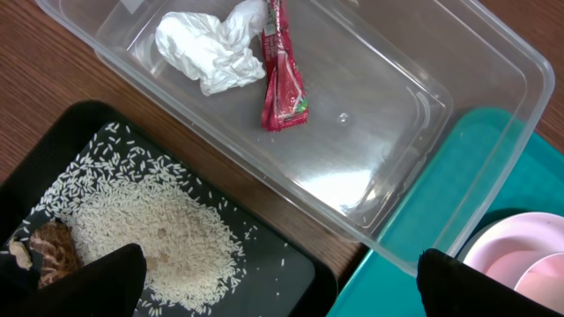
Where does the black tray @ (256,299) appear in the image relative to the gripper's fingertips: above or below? Below.
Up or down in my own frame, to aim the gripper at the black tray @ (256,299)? down
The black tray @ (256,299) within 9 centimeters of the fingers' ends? No.
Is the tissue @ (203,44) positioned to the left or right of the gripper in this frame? left
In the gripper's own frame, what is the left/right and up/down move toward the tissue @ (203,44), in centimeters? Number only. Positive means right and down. -6.1, -5.5
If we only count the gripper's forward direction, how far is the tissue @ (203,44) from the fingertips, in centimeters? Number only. 16.6
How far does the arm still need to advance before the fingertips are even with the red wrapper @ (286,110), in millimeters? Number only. 180
